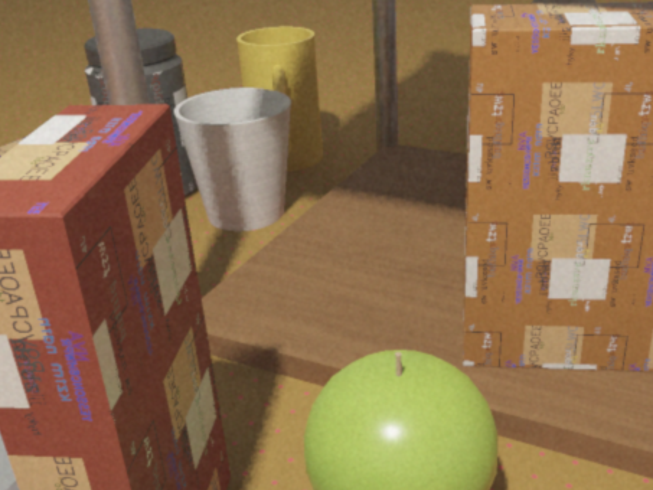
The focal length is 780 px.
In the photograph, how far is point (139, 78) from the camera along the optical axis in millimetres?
389

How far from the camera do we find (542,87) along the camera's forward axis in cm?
33.3

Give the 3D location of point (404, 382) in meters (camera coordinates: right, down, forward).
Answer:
(0.031, 0.054, 0.306)

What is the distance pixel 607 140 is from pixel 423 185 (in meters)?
0.279

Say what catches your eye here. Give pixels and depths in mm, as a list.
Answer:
- cup [238,154]: 559 mm
- mug [289,77]: 656 mm
- box [92,342]: 226 mm

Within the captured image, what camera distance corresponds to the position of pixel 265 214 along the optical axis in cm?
59.6

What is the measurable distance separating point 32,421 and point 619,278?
0.873 feet

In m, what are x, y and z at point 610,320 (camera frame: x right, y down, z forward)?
(0.141, 0.038, 0.383)

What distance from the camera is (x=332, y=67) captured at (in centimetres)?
98.3

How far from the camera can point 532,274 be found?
1.236ft

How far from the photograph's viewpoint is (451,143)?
73.2 centimetres

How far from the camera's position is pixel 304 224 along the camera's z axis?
0.567 m

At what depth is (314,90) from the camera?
0.680 meters
